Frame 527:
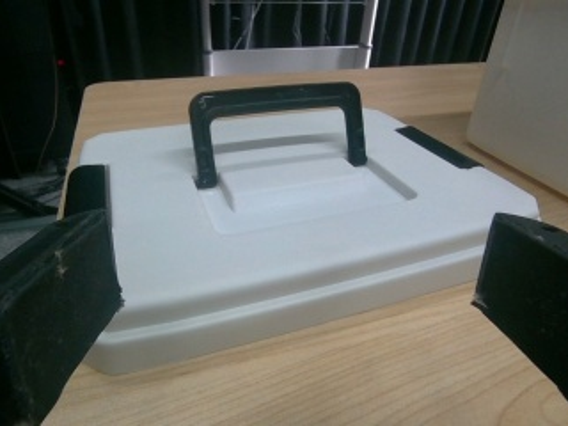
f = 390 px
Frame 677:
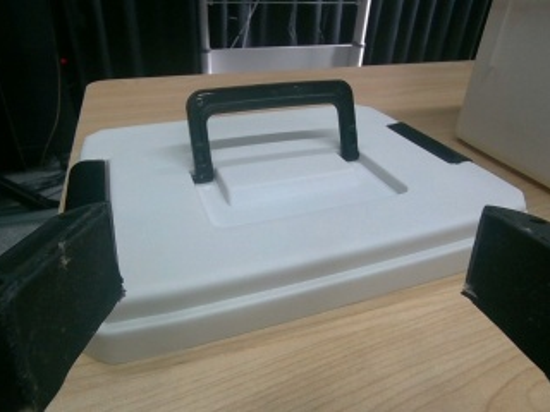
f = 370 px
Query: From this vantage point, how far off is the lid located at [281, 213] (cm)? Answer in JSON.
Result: {"estimate_cm": 19.3}
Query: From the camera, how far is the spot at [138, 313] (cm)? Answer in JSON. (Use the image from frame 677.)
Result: {"estimate_cm": 14.1}
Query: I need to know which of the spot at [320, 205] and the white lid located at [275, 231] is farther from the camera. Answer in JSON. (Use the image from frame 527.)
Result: {"estimate": "spot at [320, 205]"}
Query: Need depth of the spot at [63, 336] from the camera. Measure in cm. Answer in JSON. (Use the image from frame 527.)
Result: {"estimate_cm": 6.9}
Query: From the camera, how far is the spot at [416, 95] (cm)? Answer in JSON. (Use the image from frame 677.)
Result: {"estimate_cm": 46.7}
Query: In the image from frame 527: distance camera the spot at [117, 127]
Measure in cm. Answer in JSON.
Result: {"estimate_cm": 34.3}
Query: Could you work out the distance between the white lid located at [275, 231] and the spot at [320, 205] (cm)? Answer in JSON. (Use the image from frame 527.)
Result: {"estimate_cm": 3.9}
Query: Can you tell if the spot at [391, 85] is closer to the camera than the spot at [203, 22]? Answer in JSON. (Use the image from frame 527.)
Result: {"estimate": true}
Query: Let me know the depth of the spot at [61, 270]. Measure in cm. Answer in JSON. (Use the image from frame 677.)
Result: {"estimate_cm": 6.8}
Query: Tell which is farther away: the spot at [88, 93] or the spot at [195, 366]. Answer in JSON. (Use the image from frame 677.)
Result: {"estimate": "spot at [88, 93]"}
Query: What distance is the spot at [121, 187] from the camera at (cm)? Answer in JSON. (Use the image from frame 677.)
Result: {"estimate_cm": 20.1}
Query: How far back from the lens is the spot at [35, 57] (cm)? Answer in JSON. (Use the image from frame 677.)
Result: {"estimate_cm": 115.0}
